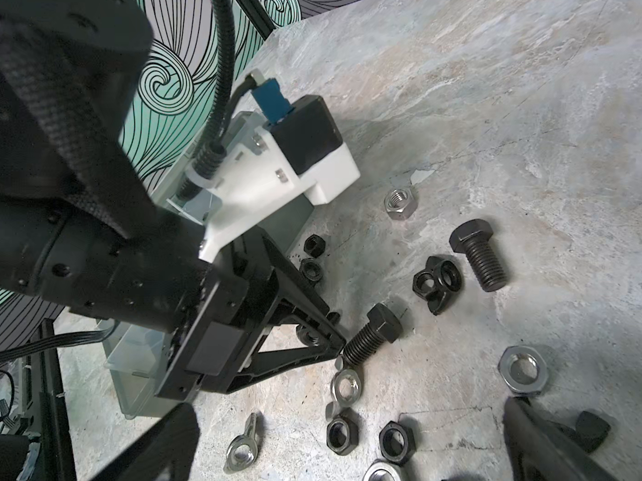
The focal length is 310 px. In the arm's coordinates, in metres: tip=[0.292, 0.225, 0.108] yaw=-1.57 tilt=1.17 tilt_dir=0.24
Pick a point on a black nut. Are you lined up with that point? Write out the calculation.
Black nut: pixel (397, 437)
Where the gripper would land, going straight down: (437, 448)
Offset right in the image ~ -0.022 m
Offset up in the image ~ 0.006 m
Image right, in the arm's axes = (cos(yaw), sin(yaw)) = (cos(-1.57), sin(-1.57)) = (0.001, -1.000)
Image up, in the arm's axes = (-sin(yaw), cos(yaw)) = (1.000, 0.001)
Move = offset right * image right + offset up * image up = -0.022 * (0.001, -1.000) + 0.006 * (1.000, 0.001) = (0.006, 0.022) m
Goal = tip + move = (0.292, 0.225) + (0.006, 0.022) = (0.298, 0.247) m
Distance to move = sqrt(0.006**2 + 0.022**2) = 0.023 m
Lined up (within 0.02 m)? 0.023 >= 0.02, so no
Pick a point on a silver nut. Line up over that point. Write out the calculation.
Silver nut: pixel (522, 366)
Where the gripper would land, going straight down: (437, 448)
Offset right in the image ~ 0.052 m
Offset up in the image ~ 0.030 m
Image right, in the arm's axes = (cos(yaw), sin(yaw)) = (cos(-1.57), sin(-1.57)) = (0.001, -1.000)
Image up, in the arm's axes = (-sin(yaw), cos(yaw)) = (1.000, 0.001)
Move = offset right * image right + offset up * image up = 0.052 * (0.001, -1.000) + 0.030 * (1.000, 0.001) = (0.030, -0.052) m
Goal = tip + move = (0.292, 0.225) + (0.030, -0.052) = (0.322, 0.173) m
Distance to move = sqrt(0.030**2 + (-0.052)**2) = 0.060 m
Already lined up (within 0.02 m)? 0.060 >= 0.02, so no
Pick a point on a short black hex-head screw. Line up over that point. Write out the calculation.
Short black hex-head screw: pixel (470, 237)
Where the gripper would land, going straight down: (437, 448)
Offset right in the image ~ 0.046 m
Offset up in the image ~ 0.101 m
Image right, in the arm's axes = (cos(yaw), sin(yaw)) = (cos(-1.57), sin(-1.57)) = (0.001, -1.000)
Image up, in the arm's axes = (-sin(yaw), cos(yaw)) = (1.000, 0.001)
Move = offset right * image right + offset up * image up = 0.046 * (0.001, -1.000) + 0.101 * (1.000, 0.001) = (0.101, -0.046) m
Goal = tip + move = (0.292, 0.225) + (0.101, -0.046) = (0.393, 0.179) m
Distance to move = sqrt(0.101**2 + (-0.046)**2) = 0.111 m
Already lined up (within 0.02 m)? 0.111 >= 0.02, so no
